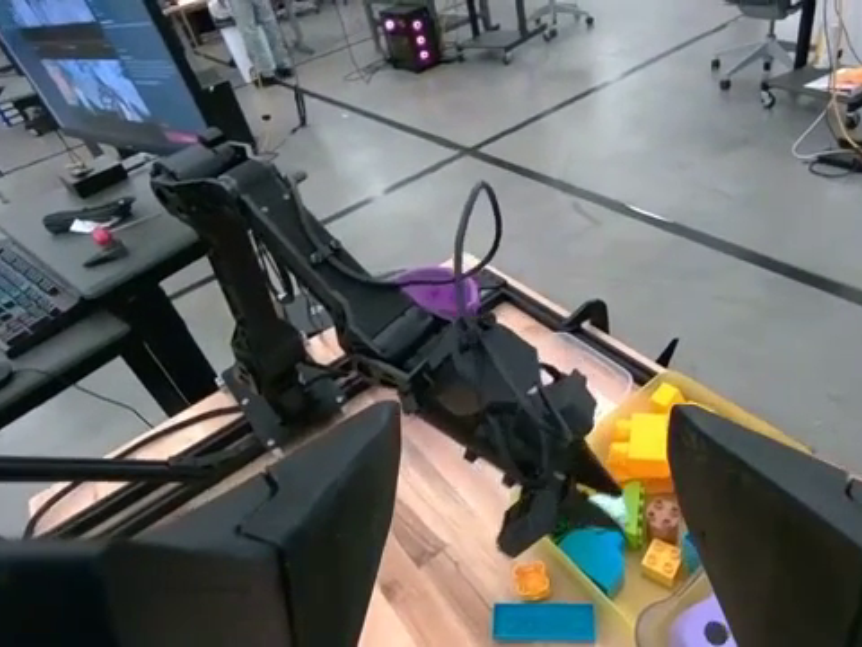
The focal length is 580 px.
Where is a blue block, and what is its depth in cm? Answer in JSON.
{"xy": [539, 620], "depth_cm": 54.7}
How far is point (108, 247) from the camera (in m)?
1.025
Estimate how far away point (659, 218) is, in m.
2.711
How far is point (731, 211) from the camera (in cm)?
265.9
